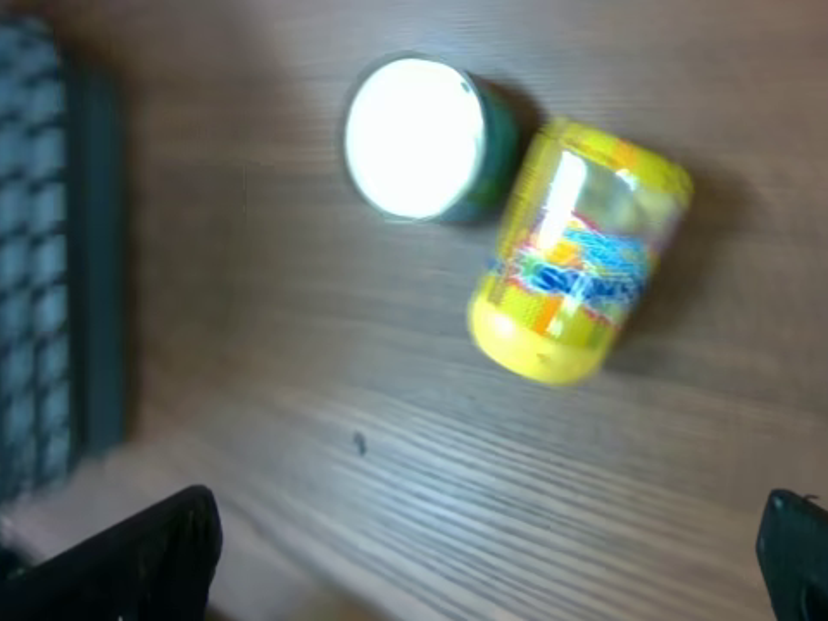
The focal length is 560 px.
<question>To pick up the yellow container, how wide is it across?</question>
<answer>about 57 millimetres</answer>
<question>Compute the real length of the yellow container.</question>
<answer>about 92 millimetres</answer>
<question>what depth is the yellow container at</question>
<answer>about 191 millimetres</answer>
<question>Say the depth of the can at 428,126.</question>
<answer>about 248 millimetres</answer>
